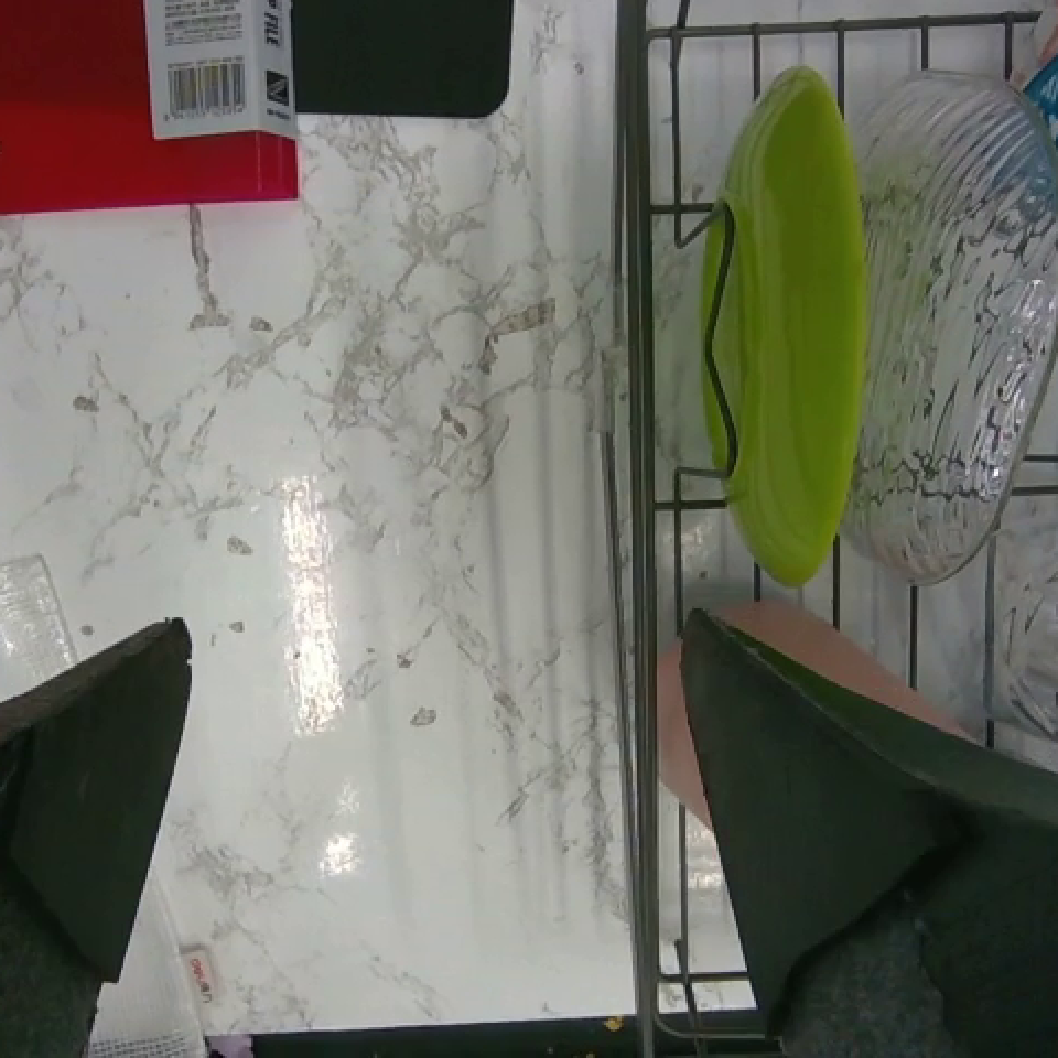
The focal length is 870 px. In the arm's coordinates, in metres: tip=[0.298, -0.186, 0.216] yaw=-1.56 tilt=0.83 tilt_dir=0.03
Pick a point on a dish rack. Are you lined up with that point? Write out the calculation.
Dish rack: pixel (702, 1026)
Going straight down, the gripper lands at: (450, 552)
Error right in the picture ≈ 0.107 m
Error up in the picture ≈ -0.207 m
Picture right, in the arm's axes = (cos(yaw), sin(yaw)) = (cos(-1.56), sin(-1.56)) = (0.011, -1.000)
Picture up, in the arm's axes = (-sin(yaw), cos(yaw)) = (1.000, 0.011)
Move = error right × picture right + error up × picture up = 0.107 × (0.011, -1.000) + (-0.207) × (1.000, 0.011) = (-0.206, -0.109) m
New position = tip + move = (0.298, -0.186) + (-0.206, -0.109) = (0.092, -0.295) m
Distance to move = √((-0.206)² + (-0.109)²) = 0.233 m
Lined up (within 0.02 m)? 0.233 ≥ 0.02, so no
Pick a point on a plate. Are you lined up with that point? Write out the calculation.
Plate: pixel (790, 340)
Going straight down, the gripper lands at: (450, 552)
Error right in the picture ≈ 0.087 m
Error up in the picture ≈ 0.062 m
Picture right, in the arm's axes = (cos(yaw), sin(yaw)) = (cos(-1.56), sin(-1.56)) = (0.011, -1.000)
Picture up, in the arm's axes = (-sin(yaw), cos(yaw)) = (1.000, 0.011)
Move = error right × picture right + error up × picture up = 0.087 × (0.011, -1.000) + 0.062 × (1.000, 0.011) = (0.063, -0.086) m
New position = tip + move = (0.298, -0.186) + (0.063, -0.086) = (0.361, -0.272) m
Distance to move = √(0.063² + (-0.086)²) = 0.107 m
Lined up (within 0.02 m)? 0.107 ≥ 0.02, so no
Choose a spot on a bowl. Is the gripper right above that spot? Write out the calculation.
Bowl: pixel (966, 210)
Going straight down, the gripper lands at: (450, 552)
Error right in the picture ≈ 0.139 m
Error up in the picture ≈ 0.099 m
Picture right, in the arm's axes = (cos(yaw), sin(yaw)) = (cos(-1.56), sin(-1.56)) = (0.011, -1.000)
Picture up, in the arm's axes = (-sin(yaw), cos(yaw)) = (1.000, 0.011)
Move = error right × picture right + error up × picture up = 0.139 × (0.011, -1.000) + 0.099 × (1.000, 0.011) = (0.101, -0.138) m
New position = tip + move = (0.298, -0.186) + (0.101, -0.138) = (0.399, -0.324) m
Distance to move = √(0.101² + (-0.138)²) = 0.171 m
Lined up (within 0.02 m)? 0.171 ≥ 0.02, so no
